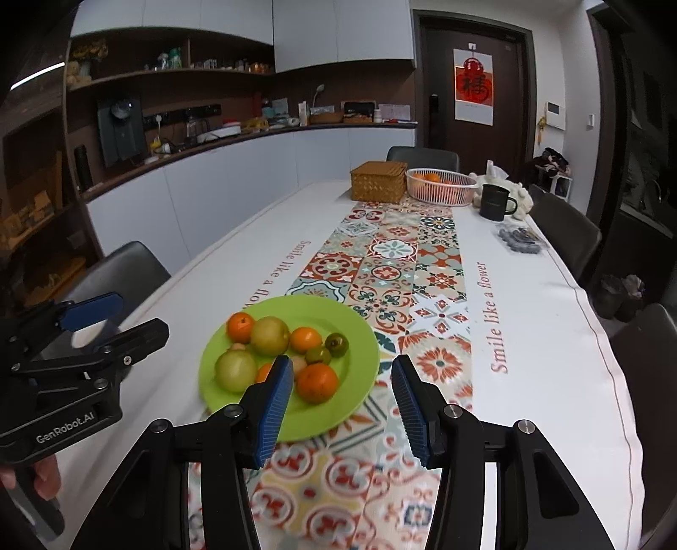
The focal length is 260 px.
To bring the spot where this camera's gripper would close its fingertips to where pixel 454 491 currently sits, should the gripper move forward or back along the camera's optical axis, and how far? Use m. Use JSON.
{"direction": "back", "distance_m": 0.083}

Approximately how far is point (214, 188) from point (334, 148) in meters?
0.97

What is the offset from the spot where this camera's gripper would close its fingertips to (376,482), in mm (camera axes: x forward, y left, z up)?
(61, -30, -137)

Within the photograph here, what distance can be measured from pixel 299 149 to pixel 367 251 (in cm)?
164.1

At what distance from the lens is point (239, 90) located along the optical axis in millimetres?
1504

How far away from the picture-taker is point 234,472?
0.171 ft

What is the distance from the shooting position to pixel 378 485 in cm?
18.8

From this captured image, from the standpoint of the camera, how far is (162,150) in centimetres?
98.4

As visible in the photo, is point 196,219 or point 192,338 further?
point 196,219

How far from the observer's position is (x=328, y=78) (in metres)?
1.58

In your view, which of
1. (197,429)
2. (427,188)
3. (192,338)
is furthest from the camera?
(427,188)

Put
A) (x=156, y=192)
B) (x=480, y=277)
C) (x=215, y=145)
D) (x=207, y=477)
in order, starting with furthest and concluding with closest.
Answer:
1. (x=215, y=145)
2. (x=156, y=192)
3. (x=480, y=277)
4. (x=207, y=477)

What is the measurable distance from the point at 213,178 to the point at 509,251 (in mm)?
1280

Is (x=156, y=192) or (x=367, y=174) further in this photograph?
(x=156, y=192)

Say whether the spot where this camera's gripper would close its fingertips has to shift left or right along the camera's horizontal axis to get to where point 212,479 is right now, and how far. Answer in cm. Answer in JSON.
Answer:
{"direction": "left", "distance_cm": 3.5}

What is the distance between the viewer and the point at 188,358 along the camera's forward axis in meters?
0.32

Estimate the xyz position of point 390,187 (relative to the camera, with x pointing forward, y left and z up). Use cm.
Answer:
(74.7, -14.6, 31.8)

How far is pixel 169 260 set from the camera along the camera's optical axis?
960 mm

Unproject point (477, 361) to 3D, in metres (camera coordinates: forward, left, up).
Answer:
(0.292, -0.171, -0.089)

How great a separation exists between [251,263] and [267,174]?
4.122ft

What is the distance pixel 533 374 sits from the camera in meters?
0.26

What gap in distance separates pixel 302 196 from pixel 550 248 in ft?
2.69

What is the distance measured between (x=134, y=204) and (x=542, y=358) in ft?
4.09

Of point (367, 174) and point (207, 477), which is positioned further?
point (367, 174)

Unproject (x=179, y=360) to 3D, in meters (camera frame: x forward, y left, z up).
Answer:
(0.312, 0.234, -0.099)

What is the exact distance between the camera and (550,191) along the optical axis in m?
1.33

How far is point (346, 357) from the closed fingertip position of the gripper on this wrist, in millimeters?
177
